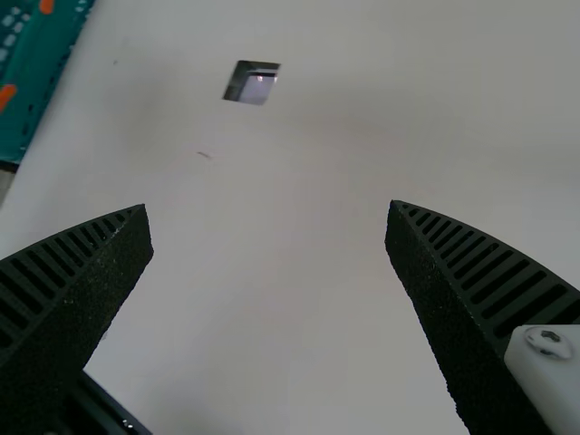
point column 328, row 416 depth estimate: 284 mm
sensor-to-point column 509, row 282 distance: 75 mm
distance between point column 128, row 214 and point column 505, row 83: 302 mm
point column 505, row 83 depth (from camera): 283 mm
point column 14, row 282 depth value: 74 mm
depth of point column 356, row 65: 346 mm
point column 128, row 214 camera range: 107 mm
